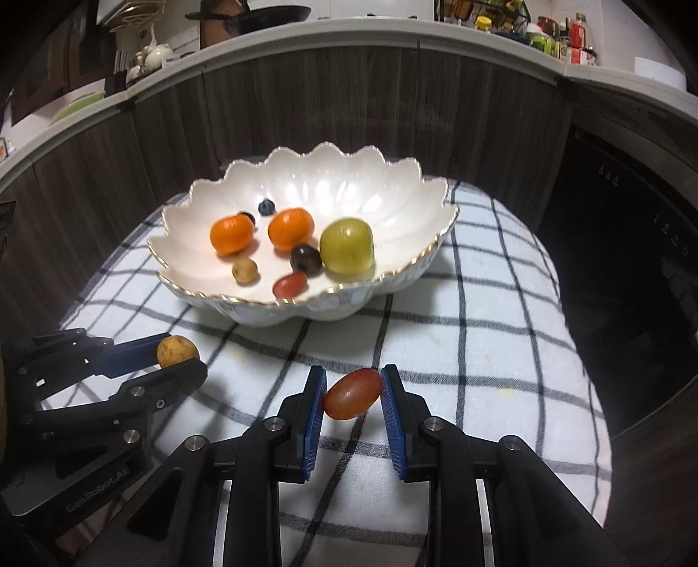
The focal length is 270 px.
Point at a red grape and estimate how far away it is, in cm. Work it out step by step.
Location: (352, 394)
Endpoints: (342, 377), (365, 412)
Size in the image = sqrt((365 - 342)^2 + (412 - 377)^2) = 42 px
True size ≈ 1.8 cm
Distance from the camera = focal length * true size / size in the image = 270 * 1.8 / 42 = 11.6 cm
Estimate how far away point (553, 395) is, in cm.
14.4
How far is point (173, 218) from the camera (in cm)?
22.2
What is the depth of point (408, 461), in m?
0.065
